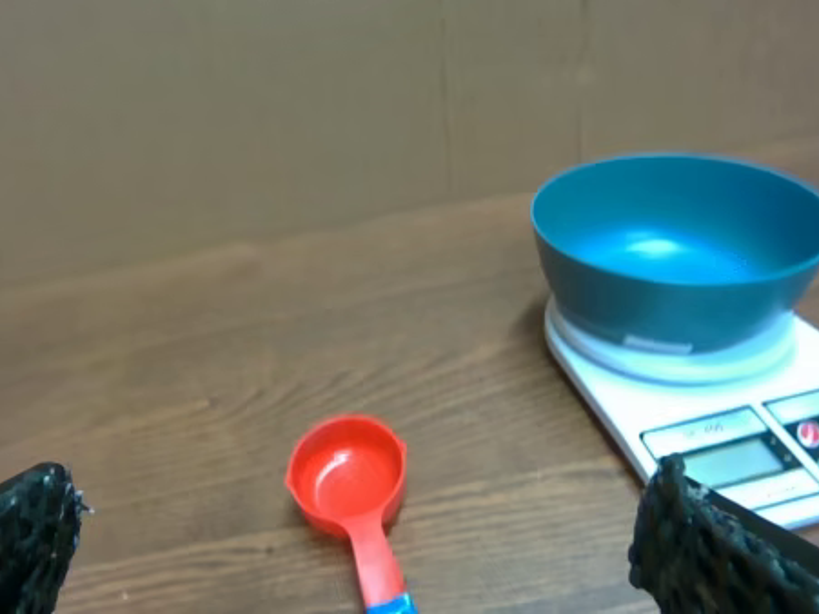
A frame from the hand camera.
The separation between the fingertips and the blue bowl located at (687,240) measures 40 cm.
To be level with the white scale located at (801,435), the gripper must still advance 17 cm.
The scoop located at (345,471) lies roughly 26 cm from the fingertips.
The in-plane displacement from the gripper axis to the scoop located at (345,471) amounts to 1 cm left and 17 cm down.
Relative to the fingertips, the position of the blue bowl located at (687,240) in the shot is higher.
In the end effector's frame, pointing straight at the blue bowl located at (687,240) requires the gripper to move down.
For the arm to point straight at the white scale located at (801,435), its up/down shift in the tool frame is 13 cm down.
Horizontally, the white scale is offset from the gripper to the right.
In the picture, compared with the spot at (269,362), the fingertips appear lower.
